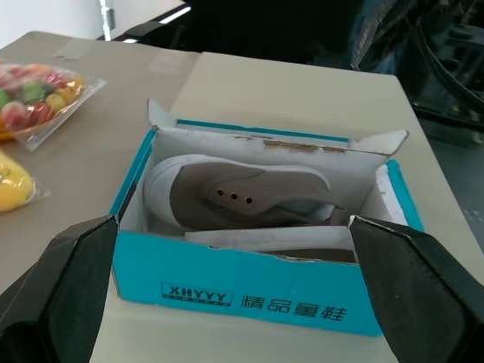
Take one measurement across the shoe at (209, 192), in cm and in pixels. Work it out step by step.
Physical span ≈ 14.4 cm
Edges: (143, 192), (330, 192)
Apparent span = 330 - 143 = 187 px
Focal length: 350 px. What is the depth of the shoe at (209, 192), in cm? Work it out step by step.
Distance = focal length × physical span / apparent span = 350 × 14.4 / 187 = 27.0 cm
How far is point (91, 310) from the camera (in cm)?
8.0
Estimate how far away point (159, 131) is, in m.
0.28
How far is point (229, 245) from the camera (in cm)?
24.7
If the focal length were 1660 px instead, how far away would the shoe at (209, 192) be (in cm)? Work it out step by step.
Distance = focal length × physical span / apparent span = 1660 × 14.4 / 187 = 127.8 cm
